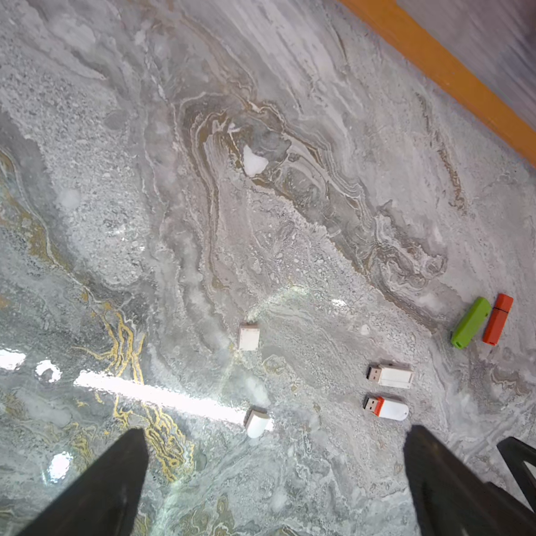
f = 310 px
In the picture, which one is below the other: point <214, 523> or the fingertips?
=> Point <214, 523>.
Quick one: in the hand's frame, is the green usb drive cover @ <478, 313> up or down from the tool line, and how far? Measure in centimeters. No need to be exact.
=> Down by 10 cm.
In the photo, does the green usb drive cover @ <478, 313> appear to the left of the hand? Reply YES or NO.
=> NO.
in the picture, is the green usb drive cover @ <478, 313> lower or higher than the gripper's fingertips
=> Higher.
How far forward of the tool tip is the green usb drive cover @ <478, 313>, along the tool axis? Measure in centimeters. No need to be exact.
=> About 21 cm.
